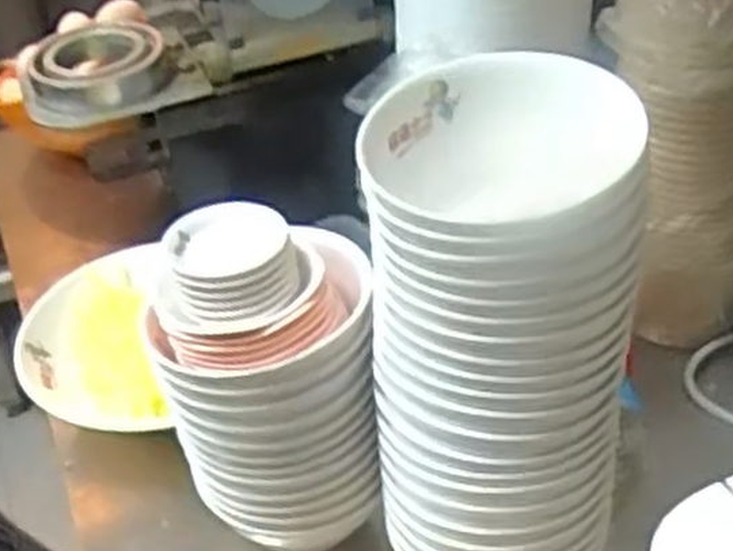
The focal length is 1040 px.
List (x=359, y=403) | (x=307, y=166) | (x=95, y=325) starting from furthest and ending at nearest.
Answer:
(x=307, y=166) → (x=95, y=325) → (x=359, y=403)

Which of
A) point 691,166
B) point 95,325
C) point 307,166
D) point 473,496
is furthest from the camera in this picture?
point 307,166

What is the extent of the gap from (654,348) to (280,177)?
388 mm

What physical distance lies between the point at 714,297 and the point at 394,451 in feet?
1.270

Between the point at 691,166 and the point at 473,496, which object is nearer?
the point at 473,496

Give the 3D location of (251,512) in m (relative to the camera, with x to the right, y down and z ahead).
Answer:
(-0.076, 0.156, 0.679)

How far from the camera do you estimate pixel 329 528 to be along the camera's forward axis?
0.699 metres

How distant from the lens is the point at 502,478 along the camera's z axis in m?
0.574

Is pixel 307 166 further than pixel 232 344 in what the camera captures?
Yes

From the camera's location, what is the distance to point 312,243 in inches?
26.30

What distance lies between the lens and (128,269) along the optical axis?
92.4 cm

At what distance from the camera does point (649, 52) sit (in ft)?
2.402

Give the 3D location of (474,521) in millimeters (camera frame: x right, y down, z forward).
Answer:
(62, 142, 595)

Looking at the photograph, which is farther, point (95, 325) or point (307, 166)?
point (307, 166)

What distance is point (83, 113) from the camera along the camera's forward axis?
91.1 cm

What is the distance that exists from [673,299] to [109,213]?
2.219 feet

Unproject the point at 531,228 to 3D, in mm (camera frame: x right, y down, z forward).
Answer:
(76, -21, 481)

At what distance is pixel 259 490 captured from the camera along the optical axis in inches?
26.20

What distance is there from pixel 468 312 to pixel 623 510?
358 millimetres

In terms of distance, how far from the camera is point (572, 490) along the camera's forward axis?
586mm

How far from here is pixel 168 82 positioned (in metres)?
0.960

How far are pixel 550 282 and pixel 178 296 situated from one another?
0.225 metres

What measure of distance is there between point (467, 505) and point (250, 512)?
16.3 centimetres
